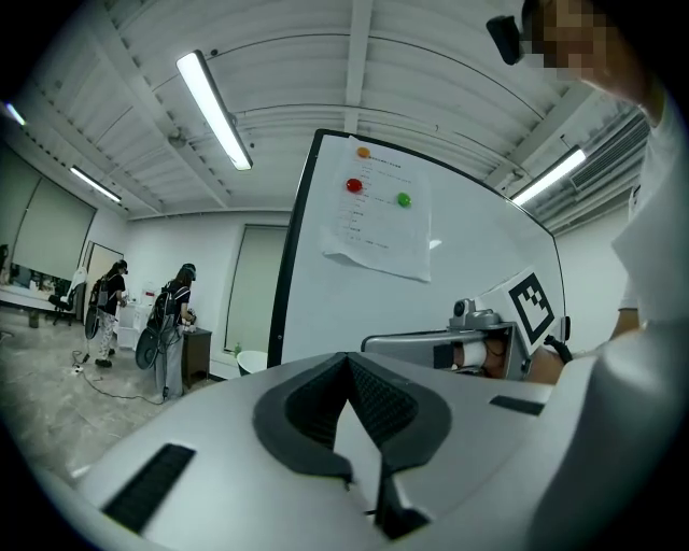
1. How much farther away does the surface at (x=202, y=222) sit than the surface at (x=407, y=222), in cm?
about 204.8cm
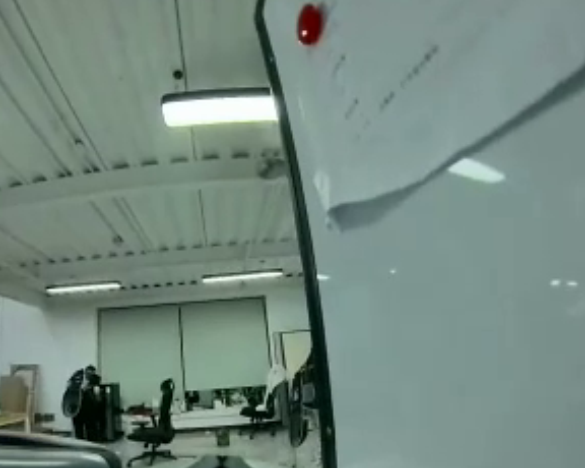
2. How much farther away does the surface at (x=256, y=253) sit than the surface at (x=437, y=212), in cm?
about 403.2cm
